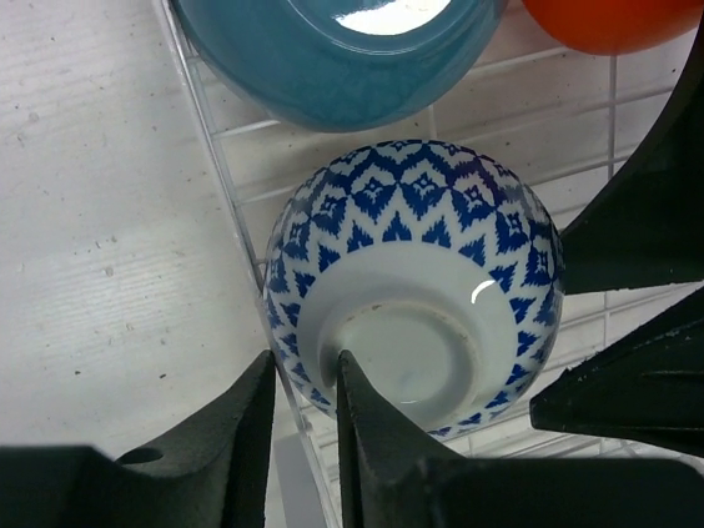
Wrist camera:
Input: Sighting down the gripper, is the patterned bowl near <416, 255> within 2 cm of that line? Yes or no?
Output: No
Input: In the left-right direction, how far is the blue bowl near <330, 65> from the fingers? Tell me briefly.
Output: From here, 0.9 cm to the right.
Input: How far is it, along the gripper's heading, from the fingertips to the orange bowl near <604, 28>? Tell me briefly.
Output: Estimated 10.2 cm.
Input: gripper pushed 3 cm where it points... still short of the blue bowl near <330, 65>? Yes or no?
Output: Yes
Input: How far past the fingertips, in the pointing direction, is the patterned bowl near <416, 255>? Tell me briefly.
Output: Approximately 2.1 cm.
